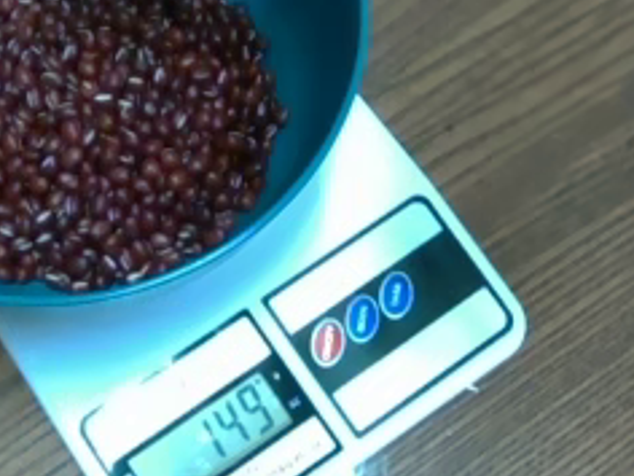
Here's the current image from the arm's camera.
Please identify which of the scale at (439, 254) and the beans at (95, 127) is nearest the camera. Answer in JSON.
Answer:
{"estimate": "beans"}
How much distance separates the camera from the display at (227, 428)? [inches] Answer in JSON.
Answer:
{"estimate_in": 11}
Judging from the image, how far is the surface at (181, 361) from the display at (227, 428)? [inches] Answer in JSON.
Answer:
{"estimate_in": 1}
